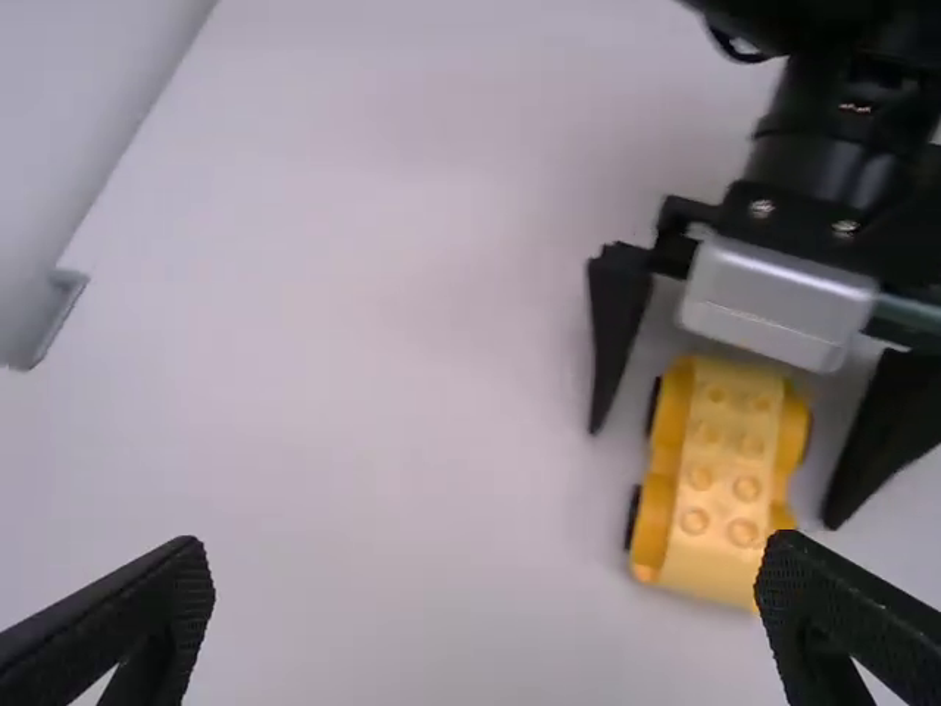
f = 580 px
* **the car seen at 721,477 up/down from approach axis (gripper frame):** 2.3 inches down
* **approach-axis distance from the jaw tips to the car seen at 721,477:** 3.8 inches
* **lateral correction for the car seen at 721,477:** right
